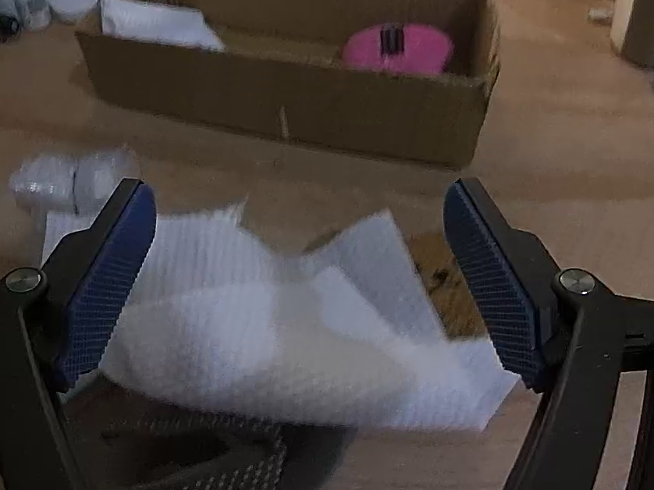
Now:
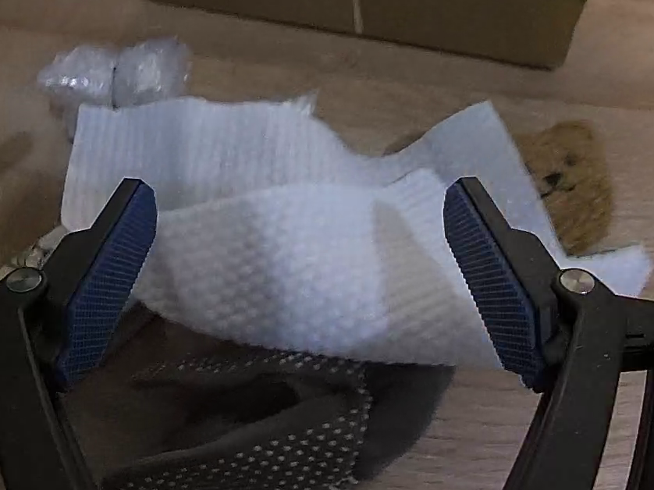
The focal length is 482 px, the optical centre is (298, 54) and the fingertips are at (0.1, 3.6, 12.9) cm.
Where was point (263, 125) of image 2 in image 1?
[196, 238]
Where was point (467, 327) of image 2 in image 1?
[368, 395]
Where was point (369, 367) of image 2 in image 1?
[282, 427]
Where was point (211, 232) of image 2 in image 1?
[155, 323]
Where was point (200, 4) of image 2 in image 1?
[147, 108]
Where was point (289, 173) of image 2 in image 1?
[219, 277]
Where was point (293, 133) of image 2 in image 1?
[221, 244]
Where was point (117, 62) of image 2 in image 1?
[76, 169]
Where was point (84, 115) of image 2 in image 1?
[52, 221]
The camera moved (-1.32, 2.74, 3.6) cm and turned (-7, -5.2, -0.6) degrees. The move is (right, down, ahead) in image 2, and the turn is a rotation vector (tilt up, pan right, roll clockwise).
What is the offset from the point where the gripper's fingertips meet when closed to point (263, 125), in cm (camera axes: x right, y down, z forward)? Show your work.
Match in image 1: (196, 238)
Lens distortion: too large to triangulate
Depth ≈ 16.8 cm
Right of the camera = (x - centre x) × depth / focal length = (263 - 298) × 16.8 / 482 = -1.2 cm
Down from the camera = (y - centre y) × depth / focal length = (125 - 54) × 16.8 / 482 = 2.5 cm
Offset = (right, down, depth) - fingertips = (-1.2, 2.5, 16.8) - (0.1, 3.6, 12.9) = (-1.3, -1.1, 3.9) cm
Between the fingers? no
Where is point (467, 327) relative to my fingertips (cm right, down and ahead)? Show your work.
Match in image 1: (368, 395)
Lens distortion: too large to triangulate
Depth ≈ 10.5 cm
Right of the camera ≈ 4.4 cm
Down from the camera ≈ 7.1 cm
Offset = (right, down, depth) - fingertips = (4.4, 7.1, 10.5) - (0.1, 3.6, 12.9) = (4.3, 3.5, -2.4) cm
Between the fingers? no
